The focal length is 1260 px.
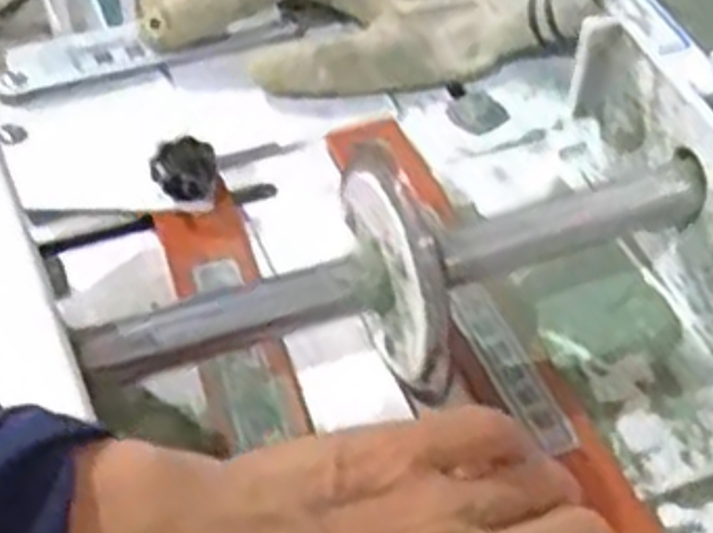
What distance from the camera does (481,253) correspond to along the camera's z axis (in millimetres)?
412

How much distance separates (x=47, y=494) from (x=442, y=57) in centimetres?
32.8

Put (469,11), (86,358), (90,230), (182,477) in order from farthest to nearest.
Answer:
(469,11), (90,230), (86,358), (182,477)

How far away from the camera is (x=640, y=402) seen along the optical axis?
428 millimetres

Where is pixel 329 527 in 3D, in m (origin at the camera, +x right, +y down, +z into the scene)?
(-0.006, 0.061, 0.290)

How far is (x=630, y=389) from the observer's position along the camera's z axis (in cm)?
43.2

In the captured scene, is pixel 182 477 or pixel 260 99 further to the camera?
pixel 260 99

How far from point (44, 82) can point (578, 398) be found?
257 millimetres

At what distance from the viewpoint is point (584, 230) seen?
0.425 meters

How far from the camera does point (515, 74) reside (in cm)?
54.7

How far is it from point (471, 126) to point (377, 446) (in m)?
0.231

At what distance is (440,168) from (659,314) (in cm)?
10.4

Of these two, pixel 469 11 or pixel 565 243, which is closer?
pixel 565 243

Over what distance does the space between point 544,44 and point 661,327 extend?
154 mm

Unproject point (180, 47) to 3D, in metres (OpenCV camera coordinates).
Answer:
(-0.073, -0.091, 0.528)

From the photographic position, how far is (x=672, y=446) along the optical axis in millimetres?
416

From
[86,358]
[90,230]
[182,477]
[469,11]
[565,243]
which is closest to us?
[182,477]

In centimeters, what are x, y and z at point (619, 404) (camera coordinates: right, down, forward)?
(9.0, 4.7, 42.7)

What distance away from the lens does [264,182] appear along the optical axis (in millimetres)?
503

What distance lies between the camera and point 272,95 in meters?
0.532

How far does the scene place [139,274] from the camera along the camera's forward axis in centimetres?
46.2

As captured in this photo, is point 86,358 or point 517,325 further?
point 517,325

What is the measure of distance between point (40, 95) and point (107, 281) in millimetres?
106
